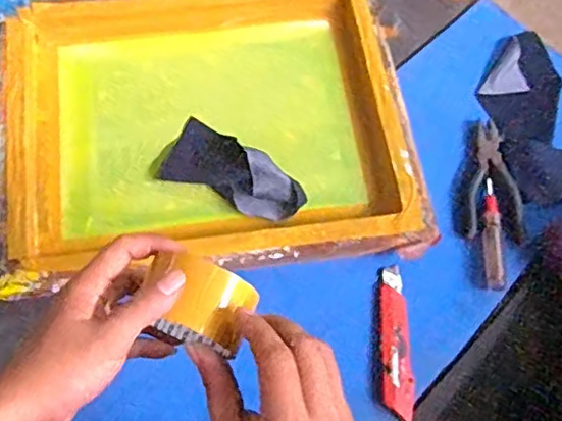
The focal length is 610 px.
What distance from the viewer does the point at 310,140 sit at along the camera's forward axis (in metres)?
0.735

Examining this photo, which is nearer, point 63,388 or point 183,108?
point 63,388

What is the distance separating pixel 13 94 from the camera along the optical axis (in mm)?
679

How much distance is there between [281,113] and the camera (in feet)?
2.450

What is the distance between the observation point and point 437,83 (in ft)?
2.518

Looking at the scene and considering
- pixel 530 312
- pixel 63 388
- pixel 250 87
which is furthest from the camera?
pixel 250 87

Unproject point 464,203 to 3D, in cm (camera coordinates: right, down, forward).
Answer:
(20.8, -1.0, 72.0)

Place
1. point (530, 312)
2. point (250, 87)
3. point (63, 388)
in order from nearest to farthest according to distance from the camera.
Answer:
point (63, 388) → point (530, 312) → point (250, 87)

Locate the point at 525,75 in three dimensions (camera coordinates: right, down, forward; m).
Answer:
(0.301, -0.169, 0.773)

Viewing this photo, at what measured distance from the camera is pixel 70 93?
71.2 cm

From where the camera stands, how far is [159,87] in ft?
2.430

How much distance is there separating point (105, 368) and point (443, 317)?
16.22 inches

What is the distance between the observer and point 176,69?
29.38 inches

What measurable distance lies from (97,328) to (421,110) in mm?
509

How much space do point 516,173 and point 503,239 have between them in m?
0.082

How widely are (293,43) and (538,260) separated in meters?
0.379

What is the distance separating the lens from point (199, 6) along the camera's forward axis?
75.3 cm

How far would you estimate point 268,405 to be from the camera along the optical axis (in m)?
0.370

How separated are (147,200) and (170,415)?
237mm

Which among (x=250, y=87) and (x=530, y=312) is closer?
(x=530, y=312)

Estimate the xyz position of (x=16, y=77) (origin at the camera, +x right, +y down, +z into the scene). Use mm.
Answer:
(-309, -155, 688)

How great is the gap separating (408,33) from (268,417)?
61.7 cm
